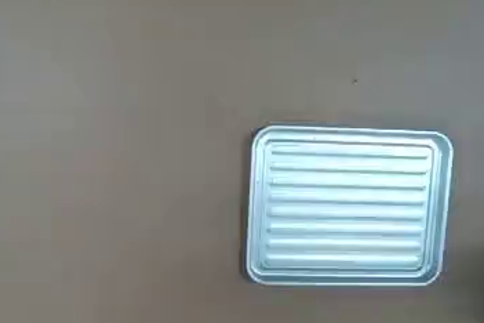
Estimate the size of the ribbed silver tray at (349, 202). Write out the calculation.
Actual span ≈ 25.9 cm
Opposite edges: (249, 203), (448, 212)
Apparent span = √((448 - 249)² + (212 - 203)²) = 199 px
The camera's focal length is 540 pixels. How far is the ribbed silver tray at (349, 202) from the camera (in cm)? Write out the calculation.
Depth = focal length · actual span / apparent span = 540 · 25.9 / 199 = 70.3 cm
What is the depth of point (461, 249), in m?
0.699
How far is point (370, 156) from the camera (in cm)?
67.2
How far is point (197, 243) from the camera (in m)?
0.674
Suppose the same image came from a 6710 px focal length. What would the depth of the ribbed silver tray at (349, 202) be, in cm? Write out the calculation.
Depth = focal length · actual span / apparent span = 6710 · 25.9 / 199 = 873.3 cm
